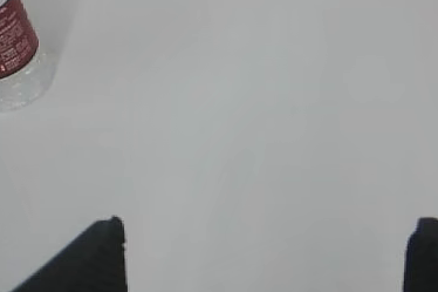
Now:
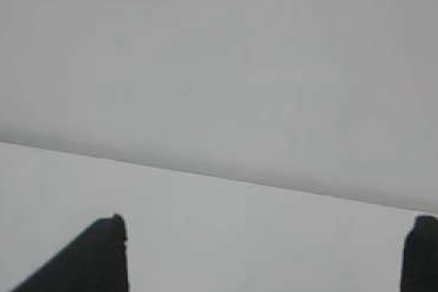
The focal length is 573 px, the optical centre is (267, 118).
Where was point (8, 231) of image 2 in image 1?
out of view
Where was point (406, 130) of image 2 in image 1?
out of view
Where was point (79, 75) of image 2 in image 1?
out of view
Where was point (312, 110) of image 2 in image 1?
out of view
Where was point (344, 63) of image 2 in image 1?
out of view
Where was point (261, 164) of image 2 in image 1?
out of view
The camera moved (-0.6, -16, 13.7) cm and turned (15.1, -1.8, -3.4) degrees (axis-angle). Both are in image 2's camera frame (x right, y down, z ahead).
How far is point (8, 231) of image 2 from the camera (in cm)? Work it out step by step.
In image 1: out of view, so can't triangulate
Depth by eye ~ 48.2 cm
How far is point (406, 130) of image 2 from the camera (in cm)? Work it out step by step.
In image 1: out of view, so can't triangulate
Depth by eye ~ 48.4 cm
